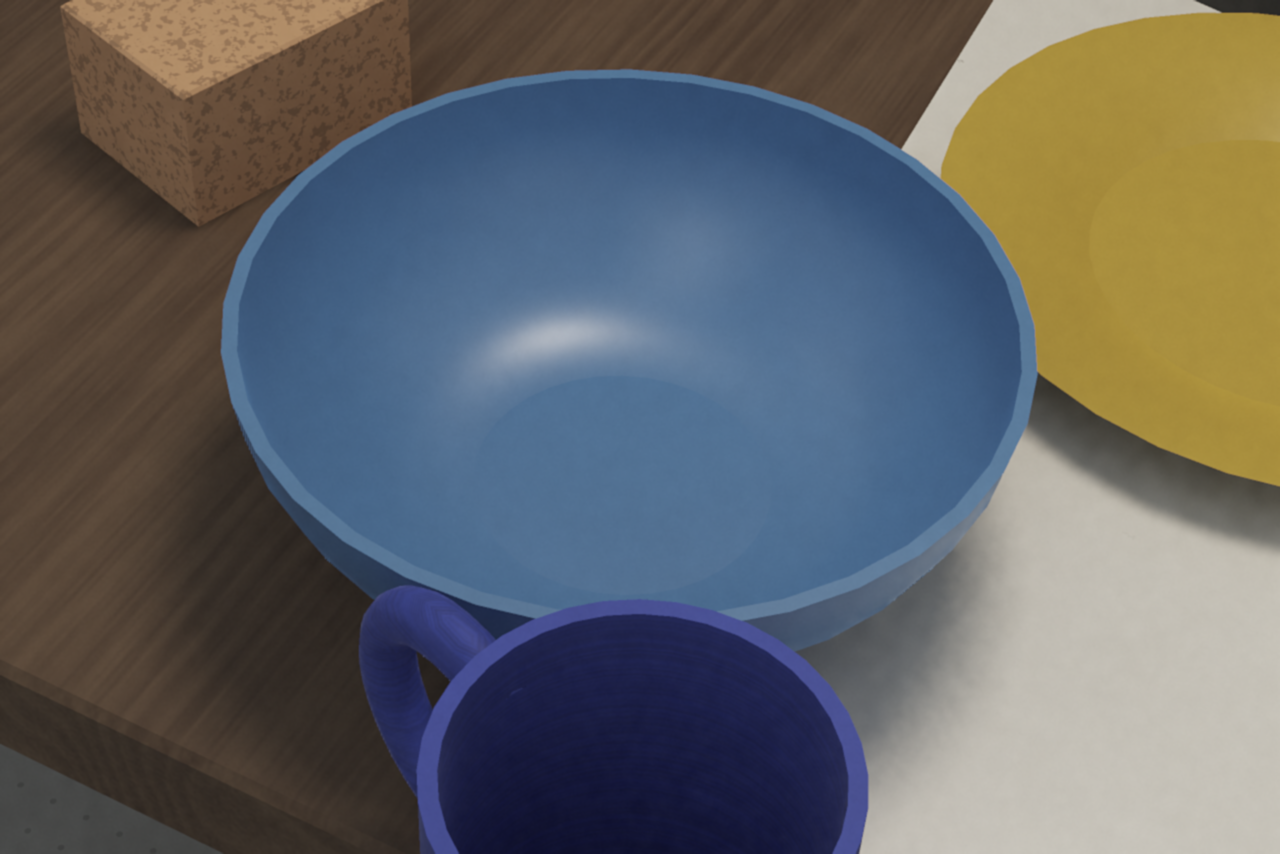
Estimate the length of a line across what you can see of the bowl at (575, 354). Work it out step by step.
Physical size ≈ 15.6 cm
Edges: (222, 341), (1036, 373)
Size in pixels = sqrt((1036 - 222)^2 + (373 - 341)^2) = 815 px
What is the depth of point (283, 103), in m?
0.532
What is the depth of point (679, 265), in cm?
51.0
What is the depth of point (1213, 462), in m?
0.472
